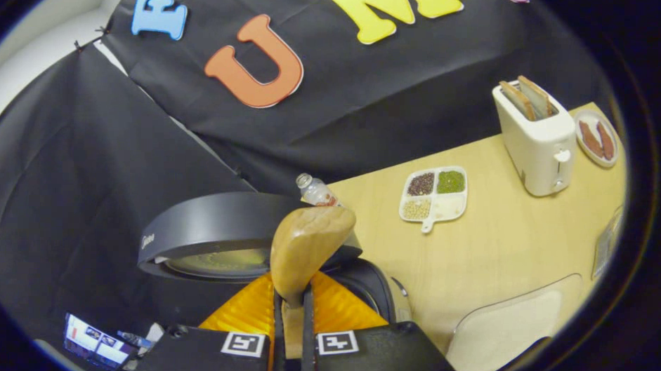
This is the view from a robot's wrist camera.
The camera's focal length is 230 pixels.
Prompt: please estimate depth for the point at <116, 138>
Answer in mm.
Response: Around 582 mm

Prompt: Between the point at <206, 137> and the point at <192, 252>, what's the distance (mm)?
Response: Around 830 mm

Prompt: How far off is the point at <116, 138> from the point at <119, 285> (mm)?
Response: Around 766 mm

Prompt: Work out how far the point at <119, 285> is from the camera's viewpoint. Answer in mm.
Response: Around 585 mm

